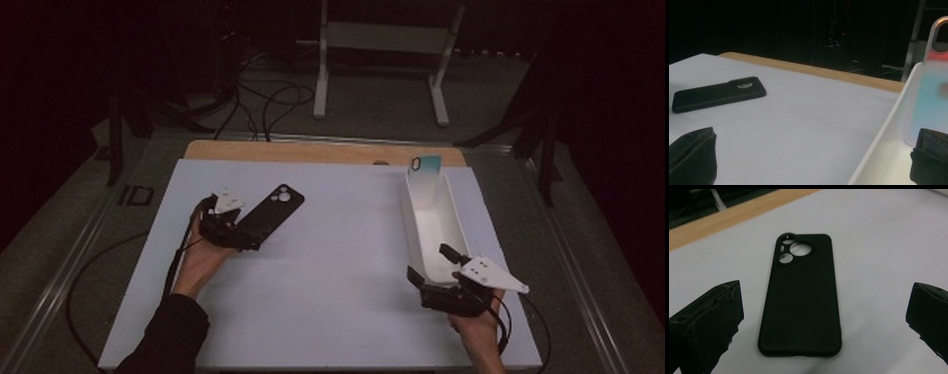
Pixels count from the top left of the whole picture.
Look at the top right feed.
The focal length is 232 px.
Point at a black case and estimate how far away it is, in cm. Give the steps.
Position in the image: (719, 95)
Endpoints: (672, 103), (762, 85)
Size in pixels = sqrt((762 - 672)**2 + (103 - 85)**2) = 92 px
Real size ~ 16.1 cm
Distance from the camera = focal length * real size / size in pixels = 232 * 16.1 / 92 = 40.6 cm
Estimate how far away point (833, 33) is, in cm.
191.4
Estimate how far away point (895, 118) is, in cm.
19.8
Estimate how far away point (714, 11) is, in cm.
140.8
